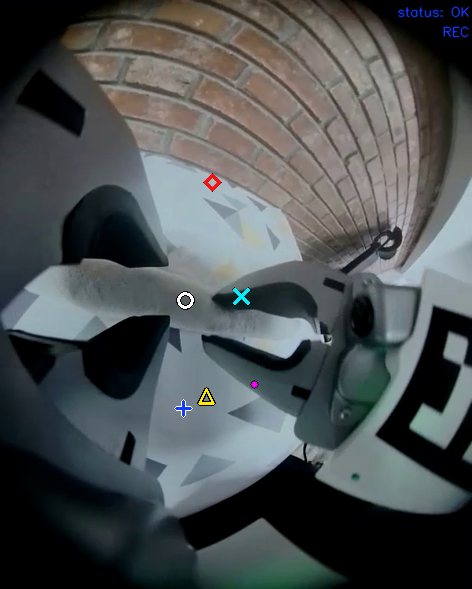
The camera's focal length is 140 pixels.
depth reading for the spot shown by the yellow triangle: 13 cm.
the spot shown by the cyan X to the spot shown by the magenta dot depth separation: 4 cm.
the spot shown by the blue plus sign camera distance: 11 cm.
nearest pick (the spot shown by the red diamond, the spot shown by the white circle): The spot shown by the white circle.
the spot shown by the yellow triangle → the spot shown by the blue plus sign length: 3 cm.
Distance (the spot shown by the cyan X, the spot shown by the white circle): 5 cm.
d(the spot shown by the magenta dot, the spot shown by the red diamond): 35 cm.
